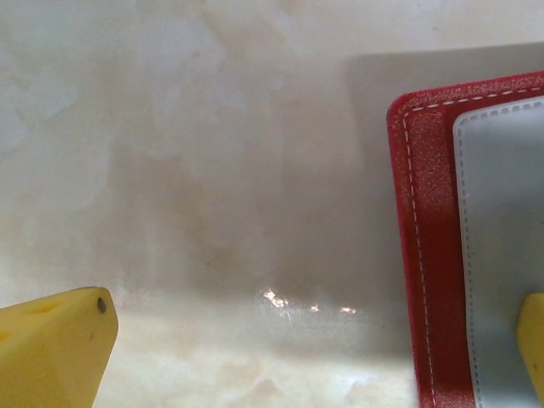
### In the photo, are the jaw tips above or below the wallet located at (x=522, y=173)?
below

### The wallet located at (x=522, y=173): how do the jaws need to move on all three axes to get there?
4 centimeters to the right, 3 centimeters up, 1 centimeter forward

